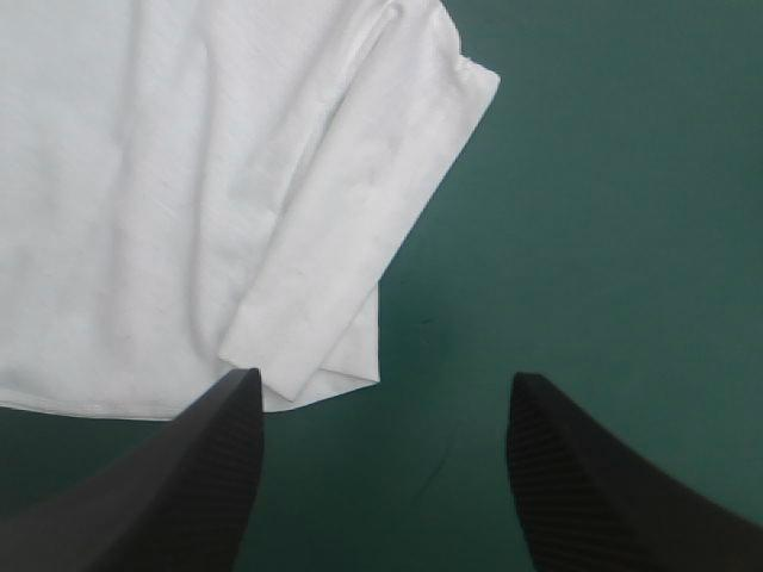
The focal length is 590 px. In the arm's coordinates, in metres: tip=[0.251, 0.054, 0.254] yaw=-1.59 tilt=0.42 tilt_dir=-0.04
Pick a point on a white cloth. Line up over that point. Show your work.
White cloth: pixel (221, 166)
Spot straight below the gripper: (377, 340)
Offset right in the picture ~ -0.081 m
Offset up in the picture ~ 0.086 m
Picture right, in the arm's axes = (cos(yaw), sin(yaw)) = (cos(-1.59), sin(-1.59)) = (-0.019, -1.000)
Picture up, in the arm's axes = (-sin(yaw), cos(yaw)) = (1.000, -0.019)
Move = offset right * picture right + offset up * picture up = -0.081 * (-0.019, -1.000) + 0.086 * (1.000, -0.019) = (0.088, 0.079) m
New position = tip + move = (0.251, 0.054) + (0.088, 0.079) = (0.339, 0.133) m
Length of the move = sqrt(0.088**2 + 0.079**2) = 0.118 m
Lined up before the move (within 0.02 m)? 0.118 >= 0.02, so no
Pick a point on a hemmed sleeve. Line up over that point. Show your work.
Hemmed sleeve: pixel (417, 98)
Spot straight below the gripper: (377, 340)
Offset right in the picture ~ 0.018 m
Offset up in the picture ~ 0.124 m
Picture right, in the arm's axes = (cos(yaw), sin(yaw)) = (cos(-1.59), sin(-1.59)) = (-0.019, -1.000)
Picture up, in the arm's axes = (-sin(yaw), cos(yaw)) = (1.000, -0.019)
Move = offset right * picture right + offset up * picture up = 0.018 * (-0.019, -1.000) + 0.124 * (1.000, -0.019) = (0.124, -0.020) m
New position = tip + move = (0.251, 0.054) + (0.124, -0.020) = (0.375, 0.034) m
Length of the move = sqrt(0.124**2 + (-0.020)**2) = 0.126 m
Lined up before the move (within 0.02 m)? 0.126 >= 0.02, so no
